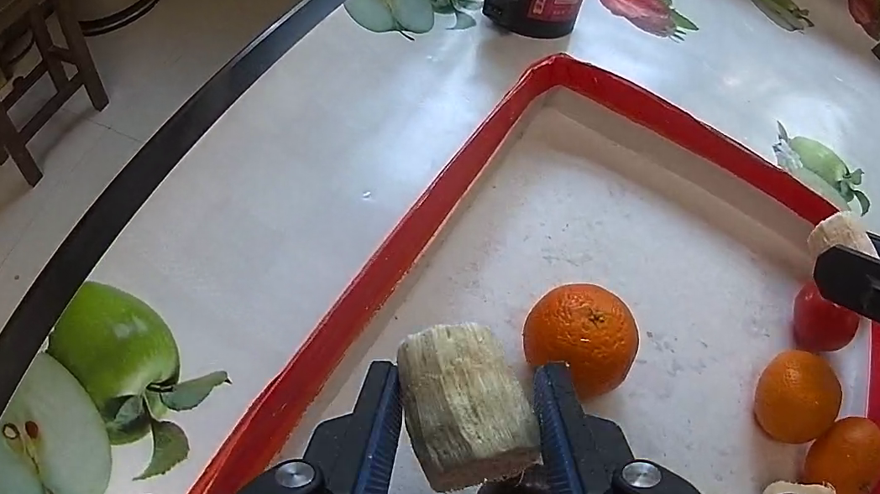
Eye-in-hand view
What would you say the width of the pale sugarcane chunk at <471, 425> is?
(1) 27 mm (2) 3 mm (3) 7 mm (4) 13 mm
1
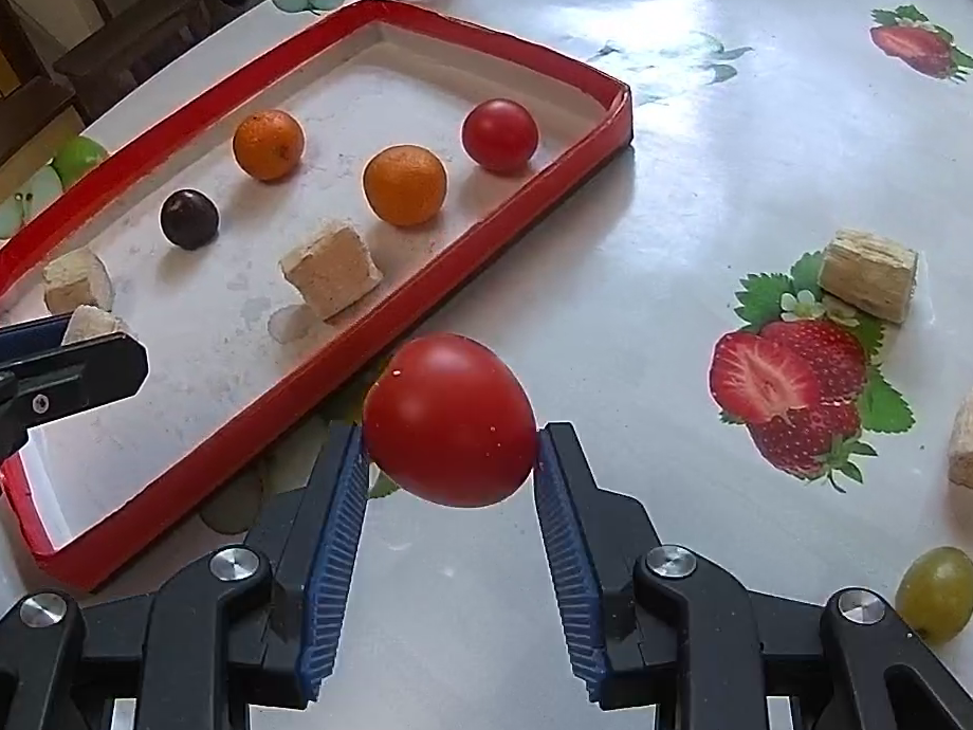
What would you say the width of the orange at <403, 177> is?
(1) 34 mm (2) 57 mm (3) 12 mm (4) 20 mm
1
